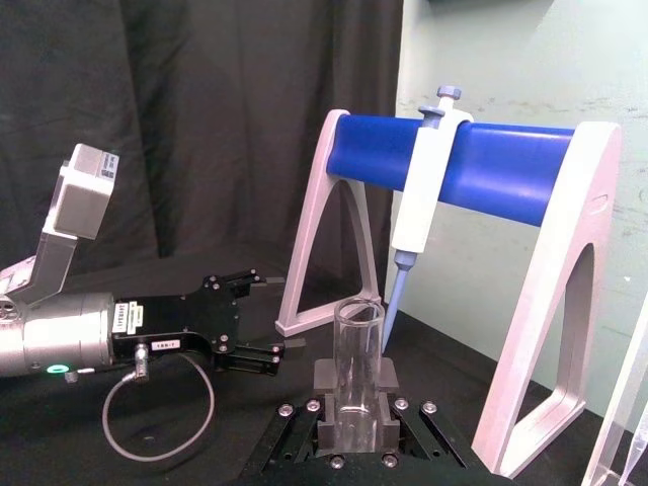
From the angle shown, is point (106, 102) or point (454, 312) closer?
point (106, 102)

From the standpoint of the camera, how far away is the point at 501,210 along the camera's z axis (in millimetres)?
303

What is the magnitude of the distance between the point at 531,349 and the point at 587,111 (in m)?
0.502

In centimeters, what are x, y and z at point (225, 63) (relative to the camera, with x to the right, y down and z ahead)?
(-17.1, -31.5, 69.2)

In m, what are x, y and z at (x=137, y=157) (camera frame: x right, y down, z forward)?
(-0.310, -0.144, 0.661)

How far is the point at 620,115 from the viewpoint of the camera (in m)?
0.572

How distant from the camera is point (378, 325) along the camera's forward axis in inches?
5.38

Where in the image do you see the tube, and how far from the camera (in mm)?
(358,365), 139 mm

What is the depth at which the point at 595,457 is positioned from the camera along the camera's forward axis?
287 mm

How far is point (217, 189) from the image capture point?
76.3cm

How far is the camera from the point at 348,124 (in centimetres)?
44.9

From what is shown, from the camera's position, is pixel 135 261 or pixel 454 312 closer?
pixel 135 261

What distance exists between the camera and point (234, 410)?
0.390m

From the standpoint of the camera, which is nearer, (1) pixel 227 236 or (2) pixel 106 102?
(2) pixel 106 102

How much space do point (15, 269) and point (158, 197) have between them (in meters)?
0.460

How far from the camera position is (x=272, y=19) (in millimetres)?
704

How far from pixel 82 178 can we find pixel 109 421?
10.27 inches

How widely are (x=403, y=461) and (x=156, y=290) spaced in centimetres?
60.0
